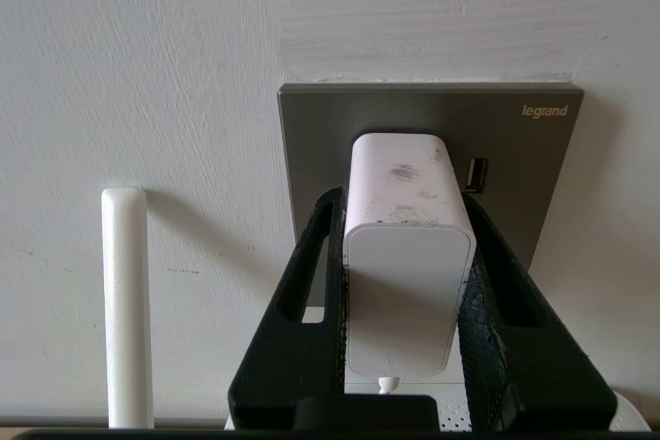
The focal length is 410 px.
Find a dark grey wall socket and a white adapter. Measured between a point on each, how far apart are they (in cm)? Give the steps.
Dark grey wall socket: at (524, 150), depth ≈ 12.5 cm
White adapter: at (408, 258), depth ≈ 9.5 cm
Difference in the image plane ≈ 5.0 cm
Depth difference = 12.5 - 9.5 = 3.0 cm
Straight-line distance = √(difference in the image plane² + depth difference²) = √(5.0² + 3.0²) = 5.8 cm
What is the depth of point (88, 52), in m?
0.123
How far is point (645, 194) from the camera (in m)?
0.141
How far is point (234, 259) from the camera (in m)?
0.168
